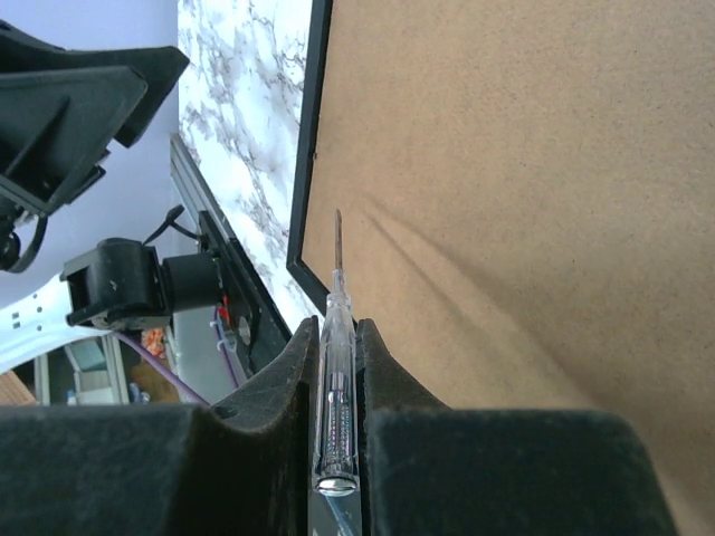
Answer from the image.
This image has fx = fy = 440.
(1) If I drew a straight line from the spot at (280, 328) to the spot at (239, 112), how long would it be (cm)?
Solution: 19.9 centimetres.
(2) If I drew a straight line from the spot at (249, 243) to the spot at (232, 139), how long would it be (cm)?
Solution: 10.3 centimetres.
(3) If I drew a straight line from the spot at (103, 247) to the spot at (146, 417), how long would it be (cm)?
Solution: 45.8 centimetres.
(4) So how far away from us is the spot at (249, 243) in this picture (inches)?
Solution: 16.7 inches.
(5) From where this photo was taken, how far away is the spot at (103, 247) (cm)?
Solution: 42.5 centimetres.
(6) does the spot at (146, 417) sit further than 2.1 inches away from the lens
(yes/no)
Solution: No.
